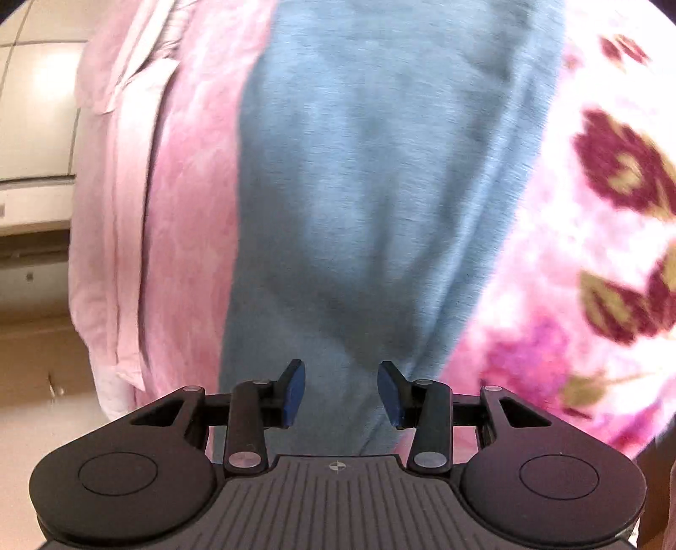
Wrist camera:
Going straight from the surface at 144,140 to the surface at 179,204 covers 9.2 inches.
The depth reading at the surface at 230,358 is 10.8 inches.
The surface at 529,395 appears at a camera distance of 5.2 inches.
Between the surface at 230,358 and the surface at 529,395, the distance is 9.5 inches.
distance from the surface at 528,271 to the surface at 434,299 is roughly 2.0 inches
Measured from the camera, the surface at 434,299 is 6.2 inches away.
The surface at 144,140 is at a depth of 19.1 inches.
